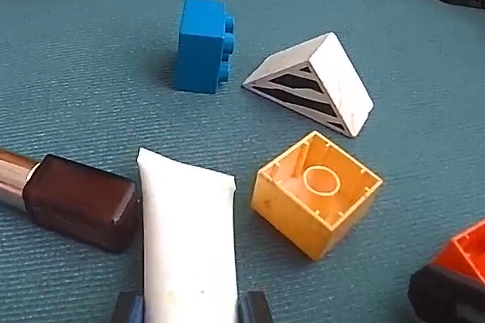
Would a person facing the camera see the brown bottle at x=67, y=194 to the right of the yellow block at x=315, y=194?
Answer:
yes
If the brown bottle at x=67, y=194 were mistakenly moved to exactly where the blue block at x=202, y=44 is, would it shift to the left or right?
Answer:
right
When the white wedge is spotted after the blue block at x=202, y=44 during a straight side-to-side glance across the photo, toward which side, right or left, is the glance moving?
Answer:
right
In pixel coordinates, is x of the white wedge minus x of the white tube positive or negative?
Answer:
positive
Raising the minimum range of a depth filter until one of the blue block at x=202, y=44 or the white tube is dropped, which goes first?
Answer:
the white tube
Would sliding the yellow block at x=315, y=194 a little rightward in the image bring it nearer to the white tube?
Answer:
no
